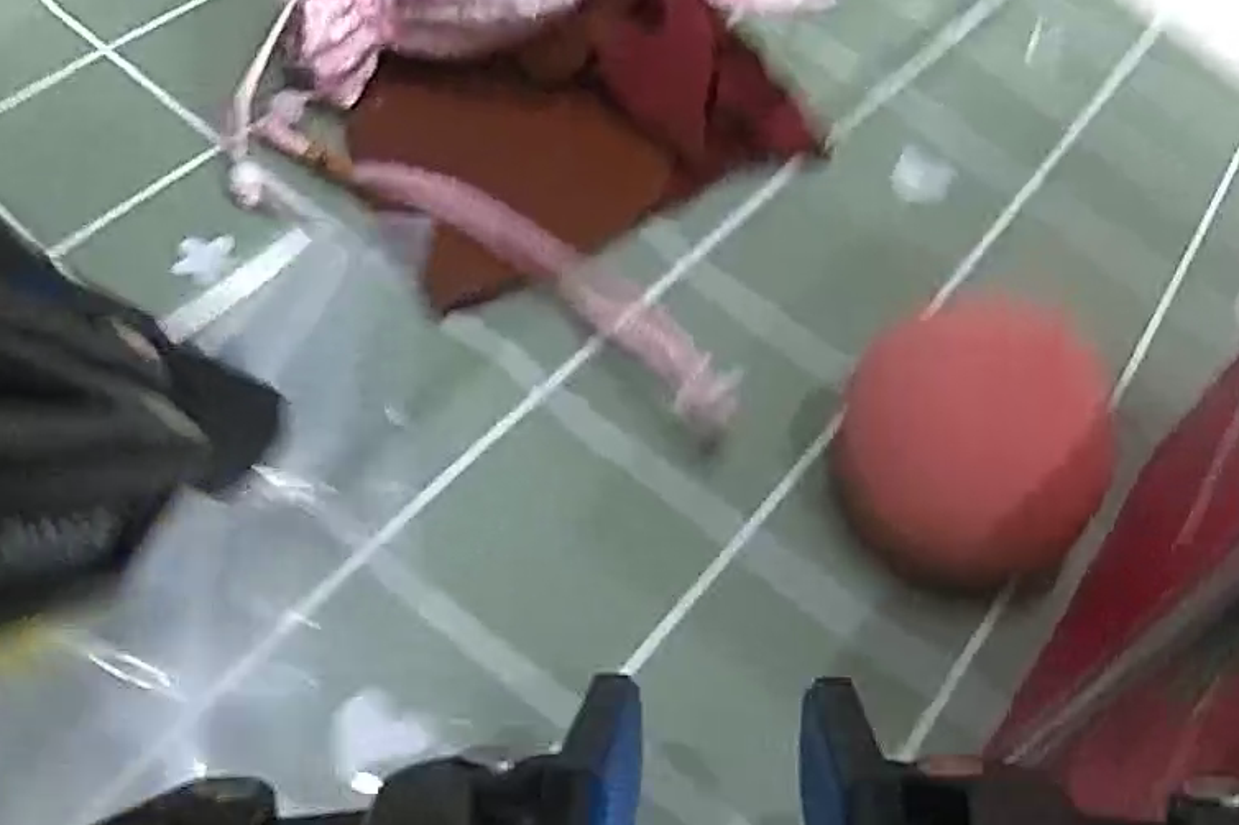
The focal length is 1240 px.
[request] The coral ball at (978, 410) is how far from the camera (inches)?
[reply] about 8.1 in
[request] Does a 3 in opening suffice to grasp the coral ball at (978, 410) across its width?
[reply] yes
